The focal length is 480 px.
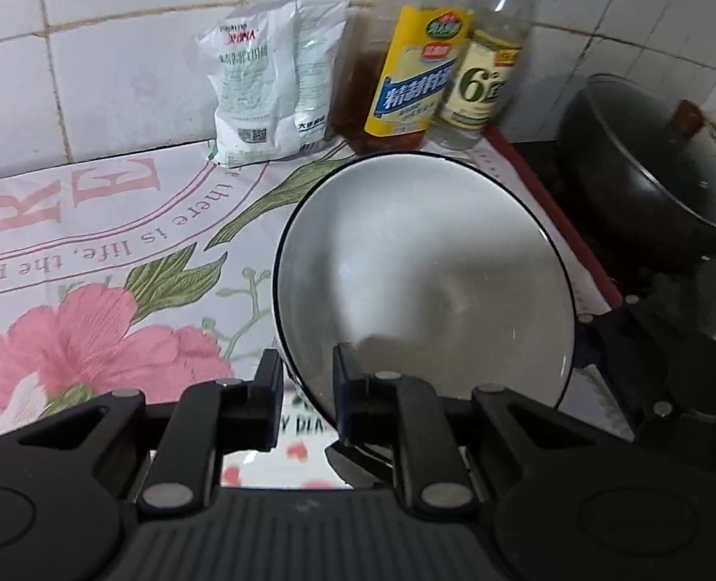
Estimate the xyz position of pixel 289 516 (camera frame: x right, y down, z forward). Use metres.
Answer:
(-0.008, 0.031, 0.059)

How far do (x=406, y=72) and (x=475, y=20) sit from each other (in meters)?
0.091

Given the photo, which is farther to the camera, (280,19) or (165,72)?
(165,72)

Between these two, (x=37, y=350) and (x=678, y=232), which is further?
(x=678, y=232)

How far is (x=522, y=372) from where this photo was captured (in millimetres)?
184

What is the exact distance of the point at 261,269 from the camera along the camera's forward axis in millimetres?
341

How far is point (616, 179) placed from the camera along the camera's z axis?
416 mm

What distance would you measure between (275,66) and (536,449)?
328mm

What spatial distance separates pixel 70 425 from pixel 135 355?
0.727 feet

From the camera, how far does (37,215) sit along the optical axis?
305 millimetres

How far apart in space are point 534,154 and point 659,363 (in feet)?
1.630

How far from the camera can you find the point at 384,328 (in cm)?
20.3

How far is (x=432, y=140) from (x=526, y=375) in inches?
13.48

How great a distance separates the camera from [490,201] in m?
0.192

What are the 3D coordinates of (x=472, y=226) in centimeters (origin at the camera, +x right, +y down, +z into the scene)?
(4.9, -2.7, 19.9)

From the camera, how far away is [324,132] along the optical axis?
0.403 m

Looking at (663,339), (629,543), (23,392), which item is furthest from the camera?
(23,392)

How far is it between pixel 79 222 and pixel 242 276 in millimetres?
136

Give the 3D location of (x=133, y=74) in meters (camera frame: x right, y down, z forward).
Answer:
(-0.171, -0.166, 0.310)

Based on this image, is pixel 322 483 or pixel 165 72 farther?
pixel 165 72

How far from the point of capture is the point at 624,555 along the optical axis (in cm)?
4.8

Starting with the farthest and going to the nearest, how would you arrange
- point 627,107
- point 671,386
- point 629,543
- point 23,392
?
point 627,107, point 23,392, point 671,386, point 629,543

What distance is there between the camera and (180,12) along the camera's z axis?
284 millimetres
